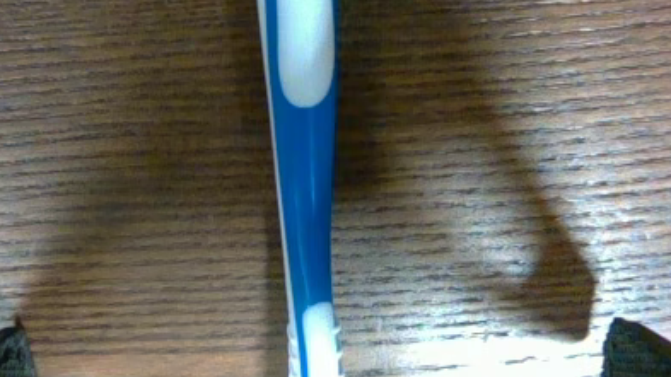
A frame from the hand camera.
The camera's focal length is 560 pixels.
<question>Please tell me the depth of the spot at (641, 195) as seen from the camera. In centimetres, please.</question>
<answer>9.7 centimetres</answer>
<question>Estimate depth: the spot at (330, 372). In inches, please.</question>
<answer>3.8 inches</answer>
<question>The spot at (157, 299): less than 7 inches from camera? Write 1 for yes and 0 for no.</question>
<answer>1</answer>
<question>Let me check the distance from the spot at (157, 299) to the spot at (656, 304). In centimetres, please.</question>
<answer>9.0 centimetres</answer>
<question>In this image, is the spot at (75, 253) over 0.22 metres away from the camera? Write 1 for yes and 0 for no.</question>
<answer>0</answer>
